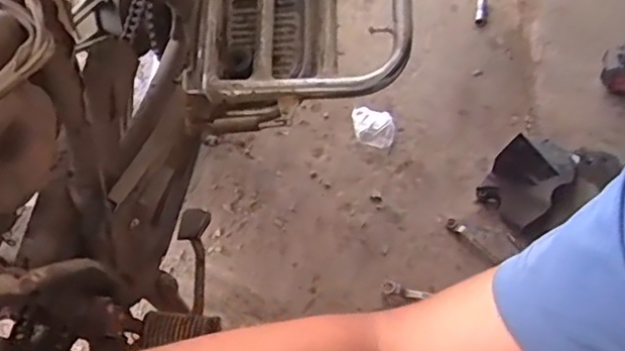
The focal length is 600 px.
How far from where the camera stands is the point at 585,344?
287 mm

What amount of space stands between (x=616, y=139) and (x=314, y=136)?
571 mm

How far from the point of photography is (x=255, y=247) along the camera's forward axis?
1.050m

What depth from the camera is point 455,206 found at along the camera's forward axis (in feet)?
3.567

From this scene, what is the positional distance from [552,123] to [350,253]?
1.574ft

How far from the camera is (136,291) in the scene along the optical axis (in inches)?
26.78

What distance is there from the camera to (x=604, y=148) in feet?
3.687

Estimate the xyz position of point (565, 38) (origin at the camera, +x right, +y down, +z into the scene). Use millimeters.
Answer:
(546, -295, 1294)

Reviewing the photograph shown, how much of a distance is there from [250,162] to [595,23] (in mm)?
793

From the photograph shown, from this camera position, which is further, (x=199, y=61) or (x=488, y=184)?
(x=488, y=184)

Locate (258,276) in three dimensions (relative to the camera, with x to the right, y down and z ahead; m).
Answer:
(-0.092, 0.172, 1.017)

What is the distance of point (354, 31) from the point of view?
1.312 m

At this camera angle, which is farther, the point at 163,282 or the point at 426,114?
the point at 426,114

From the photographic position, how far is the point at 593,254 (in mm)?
285

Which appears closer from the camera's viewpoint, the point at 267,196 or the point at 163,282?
the point at 163,282

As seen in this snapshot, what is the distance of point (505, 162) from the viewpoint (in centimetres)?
105.6

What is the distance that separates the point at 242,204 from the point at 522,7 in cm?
76.9

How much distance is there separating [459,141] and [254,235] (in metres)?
0.437

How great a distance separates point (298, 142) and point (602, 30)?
71.6 cm

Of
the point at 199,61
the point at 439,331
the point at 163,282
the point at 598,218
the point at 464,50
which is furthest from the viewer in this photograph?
the point at 464,50

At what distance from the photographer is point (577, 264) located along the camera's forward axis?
289 millimetres

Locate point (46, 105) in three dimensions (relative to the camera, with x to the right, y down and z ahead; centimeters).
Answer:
(-21.8, -5.8, 49.2)

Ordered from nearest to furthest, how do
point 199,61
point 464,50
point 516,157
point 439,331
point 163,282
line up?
point 439,331
point 199,61
point 163,282
point 516,157
point 464,50
